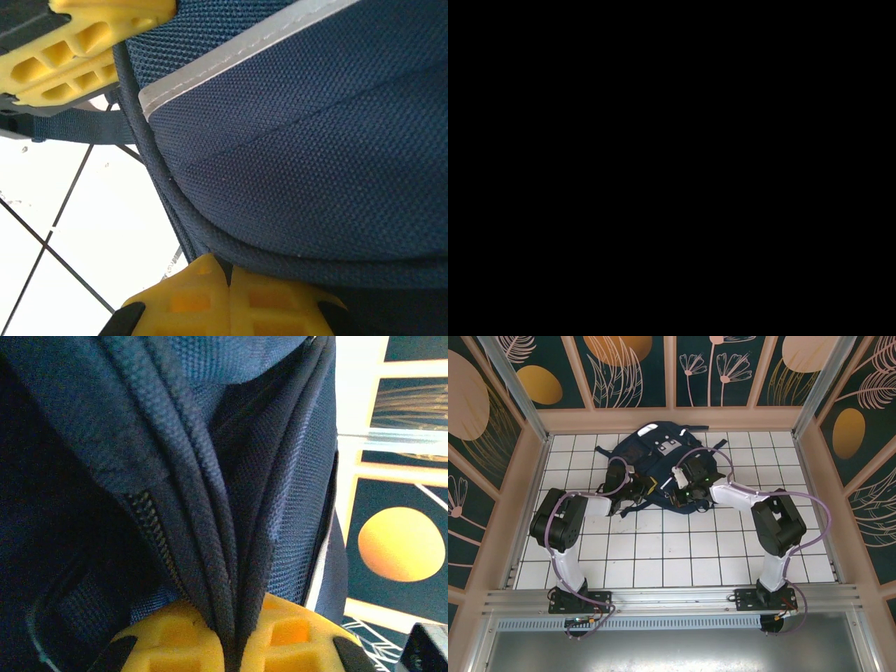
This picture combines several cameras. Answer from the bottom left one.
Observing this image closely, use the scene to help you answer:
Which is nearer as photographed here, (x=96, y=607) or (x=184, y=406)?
(x=184, y=406)

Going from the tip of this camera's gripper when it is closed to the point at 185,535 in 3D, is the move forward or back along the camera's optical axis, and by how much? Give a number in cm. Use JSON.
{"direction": "back", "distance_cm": 2.2}

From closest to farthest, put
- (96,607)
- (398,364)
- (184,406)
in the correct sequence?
(184,406) < (96,607) < (398,364)

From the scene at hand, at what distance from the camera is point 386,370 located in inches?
19.02

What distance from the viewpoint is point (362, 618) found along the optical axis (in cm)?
66.2

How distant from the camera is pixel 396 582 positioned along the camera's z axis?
0.650 meters

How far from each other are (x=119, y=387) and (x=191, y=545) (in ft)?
0.131

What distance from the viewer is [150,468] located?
0.064 m

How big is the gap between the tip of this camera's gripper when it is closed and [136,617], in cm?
3.1

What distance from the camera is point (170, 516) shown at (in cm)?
7.0

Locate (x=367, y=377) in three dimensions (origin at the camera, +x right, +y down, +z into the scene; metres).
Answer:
(0.268, -0.238, 0.509)

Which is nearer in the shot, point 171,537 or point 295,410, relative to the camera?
point 171,537

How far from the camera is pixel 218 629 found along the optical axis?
0.072 metres

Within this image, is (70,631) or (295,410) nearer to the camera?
(70,631)

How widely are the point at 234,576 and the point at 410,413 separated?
69.6cm

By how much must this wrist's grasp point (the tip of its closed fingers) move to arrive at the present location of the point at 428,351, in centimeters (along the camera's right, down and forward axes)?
(31.9, -27.5, 33.4)

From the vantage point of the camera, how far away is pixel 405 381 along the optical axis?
502 mm

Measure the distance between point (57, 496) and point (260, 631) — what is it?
6.7cm

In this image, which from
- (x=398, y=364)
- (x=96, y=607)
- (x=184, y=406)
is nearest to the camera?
(x=184, y=406)

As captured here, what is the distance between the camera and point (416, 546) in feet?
2.125

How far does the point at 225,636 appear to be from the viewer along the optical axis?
0.072 m

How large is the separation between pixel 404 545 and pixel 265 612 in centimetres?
72.2

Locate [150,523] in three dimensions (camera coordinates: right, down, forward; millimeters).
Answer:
(-19, 4, 71)

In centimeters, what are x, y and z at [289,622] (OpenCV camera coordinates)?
(1.7, 3.0, 7.1)

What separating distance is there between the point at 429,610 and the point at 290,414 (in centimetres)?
73.5

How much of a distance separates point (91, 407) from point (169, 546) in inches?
1.49

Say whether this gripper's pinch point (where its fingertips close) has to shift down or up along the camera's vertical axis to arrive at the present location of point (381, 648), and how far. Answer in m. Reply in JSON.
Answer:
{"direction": "down", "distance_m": 0.300}
